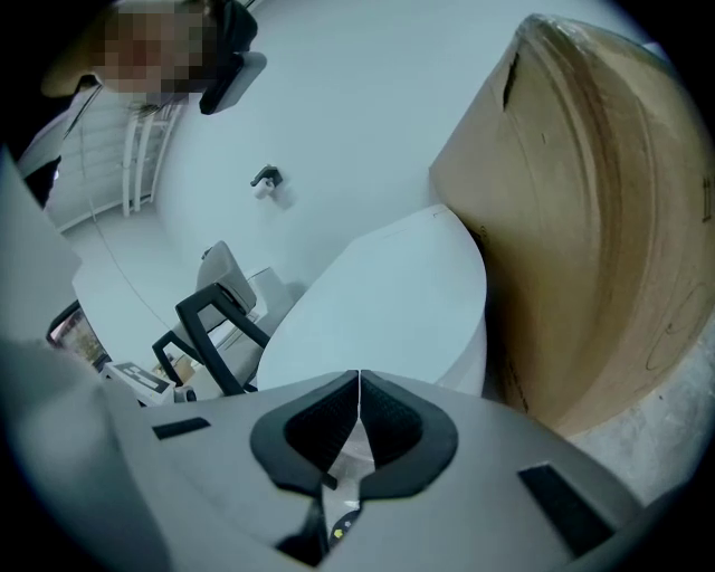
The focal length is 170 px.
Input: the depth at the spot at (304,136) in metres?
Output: 0.689 m.
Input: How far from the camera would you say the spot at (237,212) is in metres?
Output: 1.048 m.
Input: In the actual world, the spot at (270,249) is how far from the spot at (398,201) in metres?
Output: 0.924 m.
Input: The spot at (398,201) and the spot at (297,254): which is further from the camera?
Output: The spot at (297,254).
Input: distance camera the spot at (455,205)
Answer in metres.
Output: 0.389 m.
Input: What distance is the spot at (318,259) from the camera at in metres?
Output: 1.058 m.
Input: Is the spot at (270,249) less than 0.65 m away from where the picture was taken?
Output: No.
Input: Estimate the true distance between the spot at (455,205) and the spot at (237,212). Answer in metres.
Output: 1.391 m.
